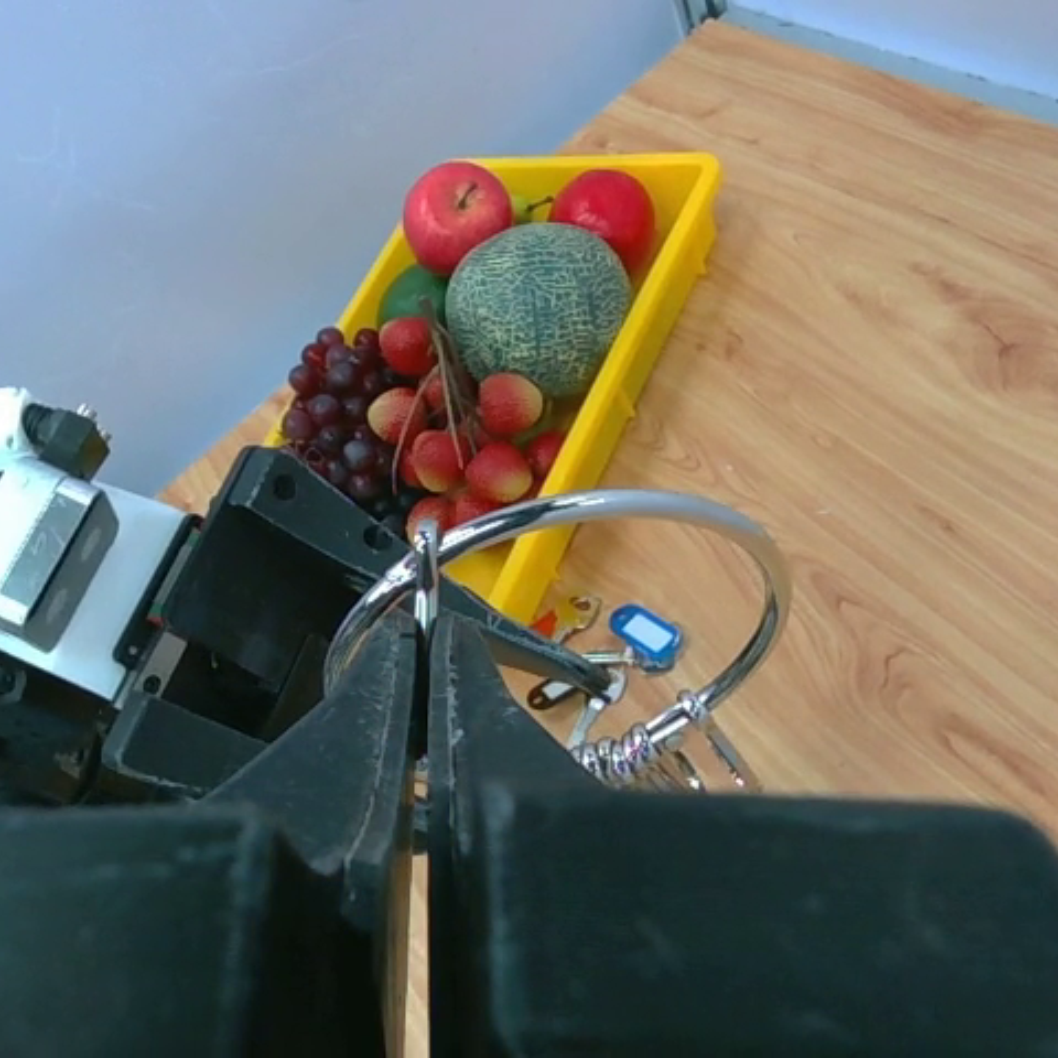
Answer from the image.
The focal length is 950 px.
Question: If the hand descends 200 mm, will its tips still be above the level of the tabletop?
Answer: Yep

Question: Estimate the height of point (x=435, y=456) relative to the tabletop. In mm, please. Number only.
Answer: 75

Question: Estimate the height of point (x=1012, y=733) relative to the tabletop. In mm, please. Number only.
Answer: 0

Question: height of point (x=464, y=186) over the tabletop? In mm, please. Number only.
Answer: 120

